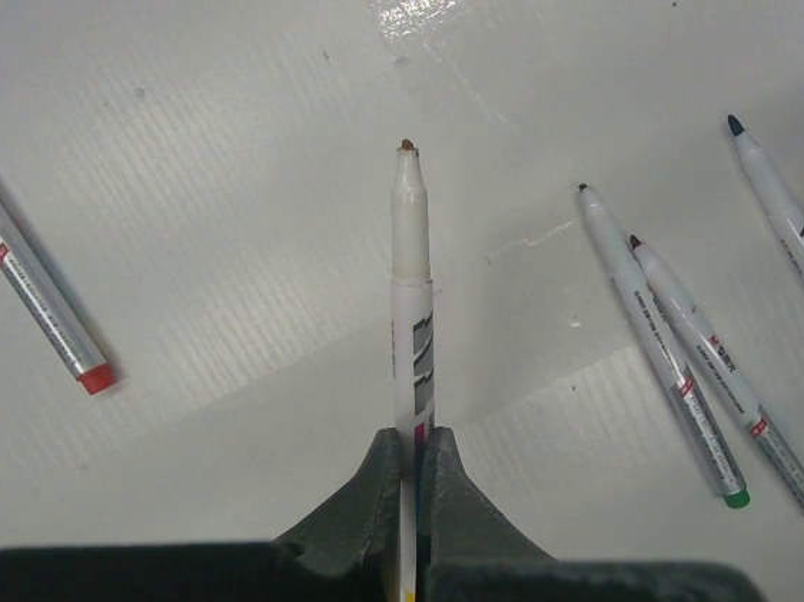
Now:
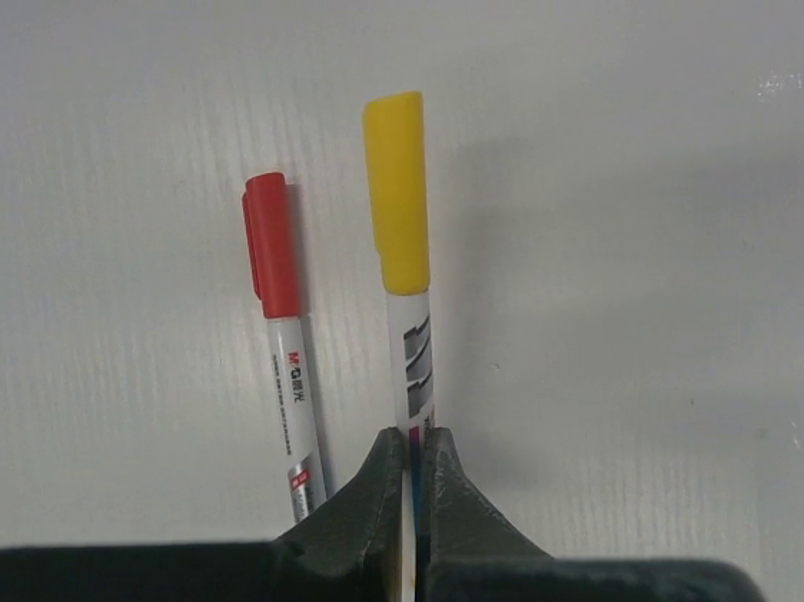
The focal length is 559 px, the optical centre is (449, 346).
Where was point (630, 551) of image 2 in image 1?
[330, 214]
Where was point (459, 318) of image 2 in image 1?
[82, 52]
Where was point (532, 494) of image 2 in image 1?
[222, 194]
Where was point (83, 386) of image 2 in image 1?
out of view
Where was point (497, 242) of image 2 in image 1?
out of view
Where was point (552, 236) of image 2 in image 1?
out of view
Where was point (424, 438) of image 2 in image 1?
on the gripper
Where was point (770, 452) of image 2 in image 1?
[413, 71]
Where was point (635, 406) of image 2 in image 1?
[275, 75]
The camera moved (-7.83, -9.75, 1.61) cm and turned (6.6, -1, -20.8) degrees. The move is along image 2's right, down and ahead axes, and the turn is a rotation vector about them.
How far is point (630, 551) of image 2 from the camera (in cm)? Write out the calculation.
Match in image 1: (330, 214)
Lens distortion: small
Corrected for the turn = (330, 214) rotated by (-6.6, 1, 20.8) degrees = (384, 249)
Parallax in y = 249 - 551 = -302 px
Pixels from centre = 249 - 346 = -97 px
Depth = (focal length × move down - pixels from centre × move ahead) / parallax = (559 × (-9.75) - (-97) × 1.61) / (-302) = (-5450.25 - (-156.17)) / (-302) = -5294.08 / (-302) = 17.5 cm
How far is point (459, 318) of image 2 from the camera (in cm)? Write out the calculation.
Match in image 1: (82, 52)
Lens distortion: small
Corrected for the turn = (82, 52) rotated by (-6.6, 1, 20.8) degrees = (225, 32)
Parallax in y = 32 - 318 = -286 px
Pixels from centre = 32 - 346 = -314 px
Depth = (focal length × move down - pixels from centre × move ahead) / parallax = (559 × (-9.75) - (-314) × 1.61) / (-286) = (-5450.25 - (-505.54)) / (-286) = -4944.71 / (-286) = 17.3 cm
